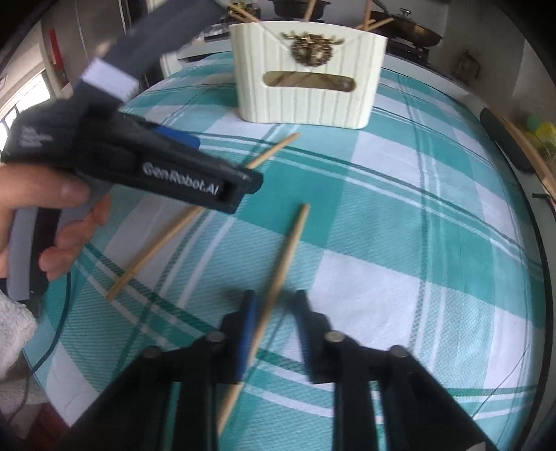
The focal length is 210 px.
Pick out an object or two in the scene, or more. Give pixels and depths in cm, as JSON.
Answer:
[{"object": "checked cloth", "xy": [434, 208], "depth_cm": 15.9}, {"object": "cream holder", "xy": [309, 97], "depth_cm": 19.0}]

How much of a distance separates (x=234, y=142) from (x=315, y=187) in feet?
0.338

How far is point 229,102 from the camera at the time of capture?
0.874 ft

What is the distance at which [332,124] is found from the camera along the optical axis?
217 millimetres

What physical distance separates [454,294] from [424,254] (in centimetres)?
4.3

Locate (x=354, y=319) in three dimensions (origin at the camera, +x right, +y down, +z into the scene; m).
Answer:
(0.049, 0.049, 0.119)

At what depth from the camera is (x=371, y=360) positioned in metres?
0.067

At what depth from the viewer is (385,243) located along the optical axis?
14.4cm

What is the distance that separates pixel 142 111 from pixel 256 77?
0.881 ft

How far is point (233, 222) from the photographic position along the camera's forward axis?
15.5 centimetres

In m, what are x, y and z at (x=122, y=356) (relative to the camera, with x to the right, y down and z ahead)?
(-0.105, 0.081, 0.104)

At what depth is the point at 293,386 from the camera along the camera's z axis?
100 millimetres

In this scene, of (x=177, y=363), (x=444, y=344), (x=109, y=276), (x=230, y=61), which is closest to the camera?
(x=177, y=363)

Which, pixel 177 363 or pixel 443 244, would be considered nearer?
pixel 177 363

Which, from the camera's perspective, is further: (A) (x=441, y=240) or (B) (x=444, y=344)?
(A) (x=441, y=240)

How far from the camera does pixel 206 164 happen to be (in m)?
0.084

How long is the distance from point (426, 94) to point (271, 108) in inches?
18.36

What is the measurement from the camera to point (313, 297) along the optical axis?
0.127 meters
